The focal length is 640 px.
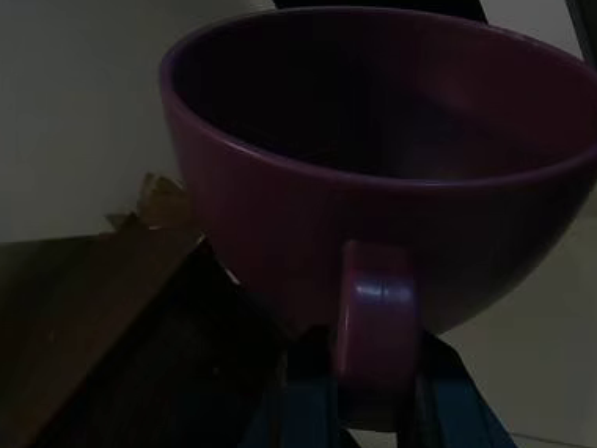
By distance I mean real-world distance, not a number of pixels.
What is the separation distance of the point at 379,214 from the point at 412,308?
0.015 m

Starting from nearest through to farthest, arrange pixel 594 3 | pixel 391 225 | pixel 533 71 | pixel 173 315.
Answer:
pixel 391 225 < pixel 533 71 < pixel 173 315 < pixel 594 3

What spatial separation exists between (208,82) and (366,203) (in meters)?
0.077

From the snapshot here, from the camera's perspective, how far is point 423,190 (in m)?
0.090

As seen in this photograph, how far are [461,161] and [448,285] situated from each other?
0.263 ft

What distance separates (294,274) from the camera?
0.111 metres

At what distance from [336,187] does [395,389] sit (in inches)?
1.14

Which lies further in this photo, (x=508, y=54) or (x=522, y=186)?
(x=508, y=54)

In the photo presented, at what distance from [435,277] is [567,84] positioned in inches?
2.89

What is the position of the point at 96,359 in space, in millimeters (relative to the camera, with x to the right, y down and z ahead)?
(-119, 80, 372)

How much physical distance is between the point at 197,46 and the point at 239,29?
0.070 ft

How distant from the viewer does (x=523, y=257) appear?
0.111m

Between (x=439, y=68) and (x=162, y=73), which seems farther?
(x=439, y=68)

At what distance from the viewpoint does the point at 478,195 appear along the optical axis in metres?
0.093

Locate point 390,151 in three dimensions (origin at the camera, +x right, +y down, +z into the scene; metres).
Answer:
(0.027, -0.021, 0.189)

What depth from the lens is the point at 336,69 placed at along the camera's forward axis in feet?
0.599

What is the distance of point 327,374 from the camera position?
3.45 inches

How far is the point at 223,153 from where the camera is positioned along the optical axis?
10.0 cm

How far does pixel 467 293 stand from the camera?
0.367ft

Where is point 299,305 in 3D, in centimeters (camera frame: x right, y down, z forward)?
(0.0, 1.5, 11.8)

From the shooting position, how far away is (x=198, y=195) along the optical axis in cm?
11.7

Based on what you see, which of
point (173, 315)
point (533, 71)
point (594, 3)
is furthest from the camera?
point (594, 3)
